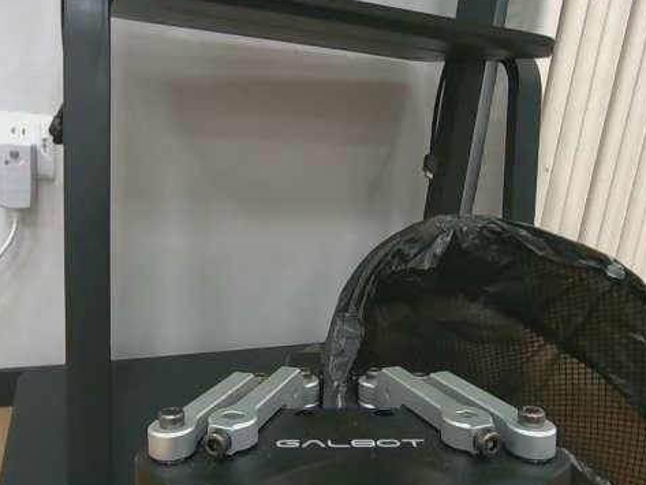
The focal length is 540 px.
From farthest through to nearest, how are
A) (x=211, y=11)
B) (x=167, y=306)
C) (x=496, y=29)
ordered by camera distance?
(x=167, y=306), (x=496, y=29), (x=211, y=11)

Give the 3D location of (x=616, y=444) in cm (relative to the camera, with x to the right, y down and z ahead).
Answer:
(15.1, 10.4, 28.0)

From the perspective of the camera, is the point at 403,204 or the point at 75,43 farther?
the point at 403,204

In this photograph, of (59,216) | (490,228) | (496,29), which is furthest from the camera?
(59,216)

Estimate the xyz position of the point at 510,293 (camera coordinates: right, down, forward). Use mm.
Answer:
(98, 27, 286)

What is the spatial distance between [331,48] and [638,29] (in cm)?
47.9

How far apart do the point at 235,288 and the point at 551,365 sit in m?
0.637

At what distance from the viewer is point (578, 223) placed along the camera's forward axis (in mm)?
903

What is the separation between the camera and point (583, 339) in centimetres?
28.9

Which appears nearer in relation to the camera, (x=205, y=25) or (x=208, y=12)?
(x=208, y=12)

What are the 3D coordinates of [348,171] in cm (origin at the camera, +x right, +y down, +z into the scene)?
(4.2, -11.7, 88.8)

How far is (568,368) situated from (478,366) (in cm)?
5.0

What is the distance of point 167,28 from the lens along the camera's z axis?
2.376 ft

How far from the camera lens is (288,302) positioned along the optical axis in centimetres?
91.8

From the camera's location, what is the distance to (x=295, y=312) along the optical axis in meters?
0.927

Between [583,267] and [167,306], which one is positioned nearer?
[583,267]

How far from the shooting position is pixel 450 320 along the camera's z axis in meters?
0.282

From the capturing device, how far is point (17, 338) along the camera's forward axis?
2.533 feet

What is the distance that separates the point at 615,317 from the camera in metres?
0.279

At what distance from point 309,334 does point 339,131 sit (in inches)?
13.92

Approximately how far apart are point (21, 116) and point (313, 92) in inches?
16.20

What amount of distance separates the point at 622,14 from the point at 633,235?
369mm

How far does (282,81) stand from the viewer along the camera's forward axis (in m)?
0.803
